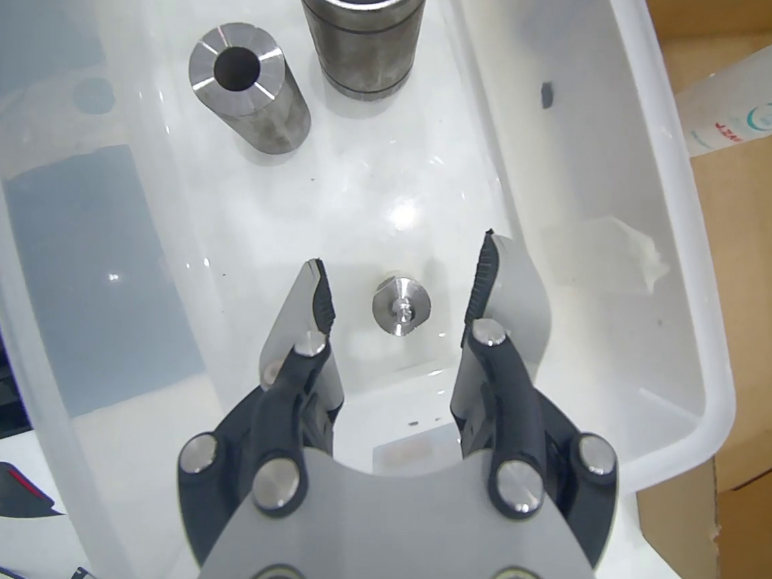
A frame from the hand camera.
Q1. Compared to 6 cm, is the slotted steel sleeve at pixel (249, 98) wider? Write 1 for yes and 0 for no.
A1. 0

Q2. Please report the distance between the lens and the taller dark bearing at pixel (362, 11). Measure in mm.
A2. 109

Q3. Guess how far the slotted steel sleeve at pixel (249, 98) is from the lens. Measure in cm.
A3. 12.6

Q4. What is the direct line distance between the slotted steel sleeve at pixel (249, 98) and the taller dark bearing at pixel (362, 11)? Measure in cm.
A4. 5.5

